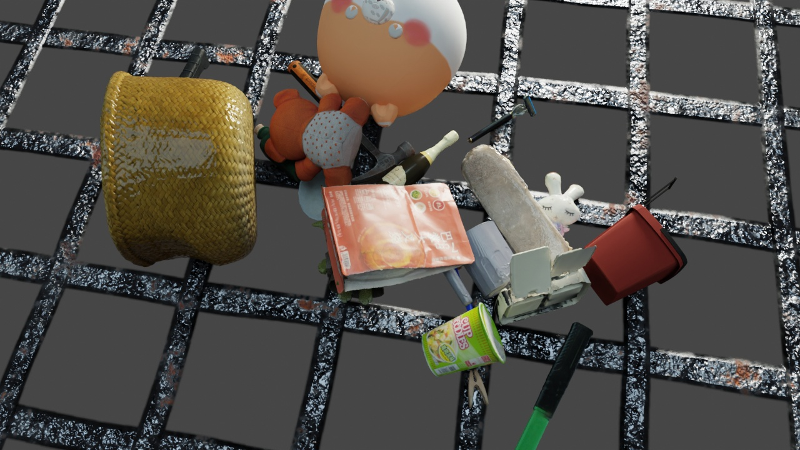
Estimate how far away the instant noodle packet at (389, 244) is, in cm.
91.1
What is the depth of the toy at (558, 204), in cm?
101.0
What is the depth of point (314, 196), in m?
1.00
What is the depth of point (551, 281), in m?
0.86
